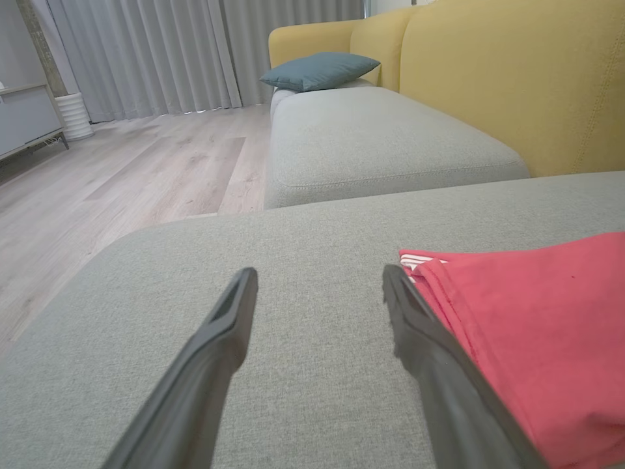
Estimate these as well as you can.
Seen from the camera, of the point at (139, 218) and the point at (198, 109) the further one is the point at (198, 109).
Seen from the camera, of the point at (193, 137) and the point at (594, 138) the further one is the point at (193, 137).
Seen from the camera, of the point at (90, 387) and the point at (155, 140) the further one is the point at (155, 140).
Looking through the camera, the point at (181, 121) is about 10.2 feet away.
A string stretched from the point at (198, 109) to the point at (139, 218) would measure 8.6 feet.
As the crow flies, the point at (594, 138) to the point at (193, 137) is 8.1 feet.
